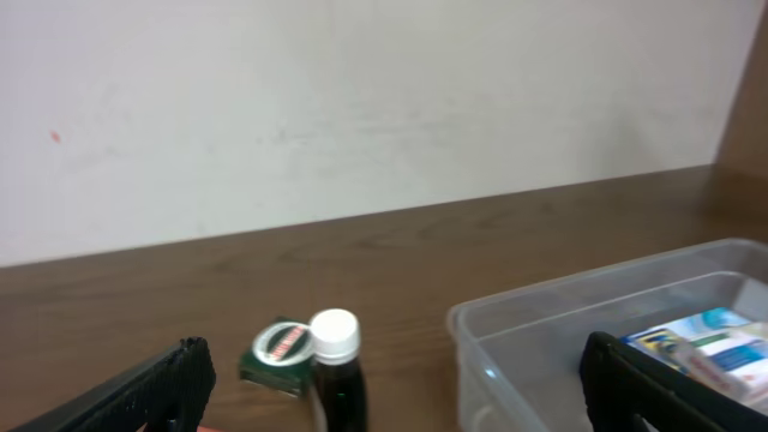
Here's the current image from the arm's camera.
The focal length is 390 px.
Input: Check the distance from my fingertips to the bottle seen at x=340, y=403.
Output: Roughly 17.1 cm.
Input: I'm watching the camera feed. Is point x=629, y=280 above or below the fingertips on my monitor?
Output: Above.
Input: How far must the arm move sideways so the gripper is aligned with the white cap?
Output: Left 3.1 cm.
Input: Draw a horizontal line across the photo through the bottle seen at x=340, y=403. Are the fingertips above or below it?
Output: Above.
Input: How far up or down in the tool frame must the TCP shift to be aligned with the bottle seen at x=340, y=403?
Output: Down 13.9 cm.
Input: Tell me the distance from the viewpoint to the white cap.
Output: Roughly 23.7 cm.
